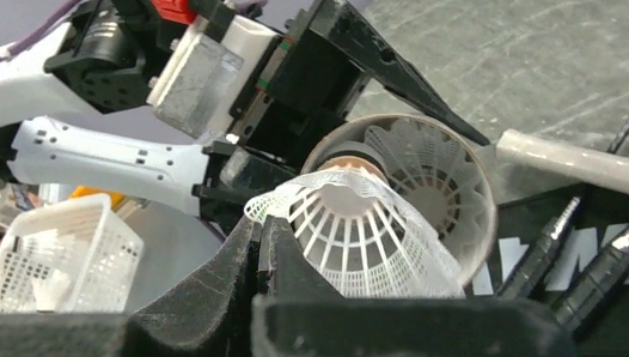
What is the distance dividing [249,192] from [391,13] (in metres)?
0.517

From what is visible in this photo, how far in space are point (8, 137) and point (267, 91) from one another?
0.361m

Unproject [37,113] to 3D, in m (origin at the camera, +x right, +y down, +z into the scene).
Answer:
(-0.228, -0.054, 0.412)

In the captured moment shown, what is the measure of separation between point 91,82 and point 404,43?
0.430 meters

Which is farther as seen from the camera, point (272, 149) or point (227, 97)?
point (272, 149)

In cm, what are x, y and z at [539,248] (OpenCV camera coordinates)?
(17.8, 5.5, 42.3)

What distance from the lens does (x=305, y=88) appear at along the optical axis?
282mm

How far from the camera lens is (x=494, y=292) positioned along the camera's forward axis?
450 mm

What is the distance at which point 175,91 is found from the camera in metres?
0.216

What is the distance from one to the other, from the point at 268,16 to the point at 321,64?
0.495m

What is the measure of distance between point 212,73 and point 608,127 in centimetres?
38.3

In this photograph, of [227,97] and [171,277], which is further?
[171,277]

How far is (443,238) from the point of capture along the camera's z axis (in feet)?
0.635

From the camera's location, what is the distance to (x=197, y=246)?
734 millimetres

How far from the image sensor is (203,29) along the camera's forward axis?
221 mm

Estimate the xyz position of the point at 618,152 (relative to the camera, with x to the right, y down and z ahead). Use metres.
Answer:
(0.254, -0.022, 0.444)

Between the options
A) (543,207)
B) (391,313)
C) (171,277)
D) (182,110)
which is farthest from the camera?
(171,277)

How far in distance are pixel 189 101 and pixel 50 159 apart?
1.159 feet

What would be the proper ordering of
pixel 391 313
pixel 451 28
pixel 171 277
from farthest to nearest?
pixel 171 277 > pixel 451 28 > pixel 391 313

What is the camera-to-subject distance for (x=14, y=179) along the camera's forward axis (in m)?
0.514

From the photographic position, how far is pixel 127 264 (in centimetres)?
77.8

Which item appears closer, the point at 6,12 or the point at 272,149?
the point at 272,149

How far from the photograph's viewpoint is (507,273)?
448 mm
